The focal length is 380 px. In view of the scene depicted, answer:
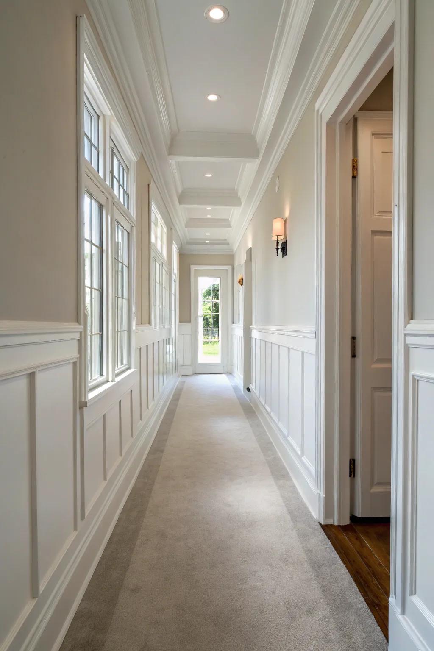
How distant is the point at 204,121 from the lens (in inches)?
140

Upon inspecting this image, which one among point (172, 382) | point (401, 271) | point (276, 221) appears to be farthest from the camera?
point (172, 382)

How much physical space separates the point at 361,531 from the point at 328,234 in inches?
64.7

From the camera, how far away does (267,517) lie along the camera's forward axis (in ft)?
7.27

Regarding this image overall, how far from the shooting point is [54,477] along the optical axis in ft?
4.49

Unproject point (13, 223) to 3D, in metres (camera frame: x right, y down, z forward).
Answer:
(-0.57, -0.29, 1.08)

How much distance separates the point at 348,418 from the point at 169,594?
48.9 inches

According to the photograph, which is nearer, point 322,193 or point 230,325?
point 322,193

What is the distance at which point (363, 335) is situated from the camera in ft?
7.11

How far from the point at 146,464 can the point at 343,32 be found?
9.99 feet

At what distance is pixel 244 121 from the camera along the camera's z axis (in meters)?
3.52

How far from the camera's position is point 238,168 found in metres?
4.68

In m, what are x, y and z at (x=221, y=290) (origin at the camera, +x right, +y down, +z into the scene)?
(0.11, -0.77, 8.59)

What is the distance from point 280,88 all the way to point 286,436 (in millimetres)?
2609

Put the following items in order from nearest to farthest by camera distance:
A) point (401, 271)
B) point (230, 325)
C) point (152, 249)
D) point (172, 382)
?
point (401, 271)
point (152, 249)
point (172, 382)
point (230, 325)

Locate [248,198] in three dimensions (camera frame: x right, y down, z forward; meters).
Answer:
(0.42, -1.66, 5.00)

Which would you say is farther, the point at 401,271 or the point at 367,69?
the point at 367,69

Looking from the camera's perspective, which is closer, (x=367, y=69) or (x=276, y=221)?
(x=367, y=69)

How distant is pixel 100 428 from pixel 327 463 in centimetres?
126

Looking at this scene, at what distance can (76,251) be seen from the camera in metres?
1.62

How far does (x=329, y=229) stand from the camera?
2156mm

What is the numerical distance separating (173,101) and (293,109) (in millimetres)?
1045

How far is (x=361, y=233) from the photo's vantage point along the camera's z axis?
85.0 inches
